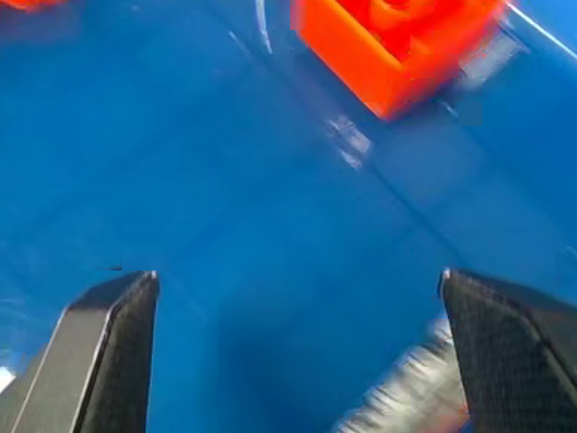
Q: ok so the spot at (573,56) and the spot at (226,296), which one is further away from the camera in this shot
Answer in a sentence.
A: Of the spot at (573,56) and the spot at (226,296), the one with the larger depth is the spot at (573,56).
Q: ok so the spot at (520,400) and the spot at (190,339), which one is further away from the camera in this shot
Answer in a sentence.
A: Of the spot at (520,400) and the spot at (190,339), the one with the larger depth is the spot at (190,339).
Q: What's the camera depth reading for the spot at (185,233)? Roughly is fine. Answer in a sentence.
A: Seen from the camera, the spot at (185,233) lies at a depth of 13 centimetres.
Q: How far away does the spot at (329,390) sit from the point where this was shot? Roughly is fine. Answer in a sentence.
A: The camera's distance to the spot at (329,390) comes out to 12 centimetres.
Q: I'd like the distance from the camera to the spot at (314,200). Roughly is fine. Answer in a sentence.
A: From the look of it, the spot at (314,200) is 14 centimetres from the camera.
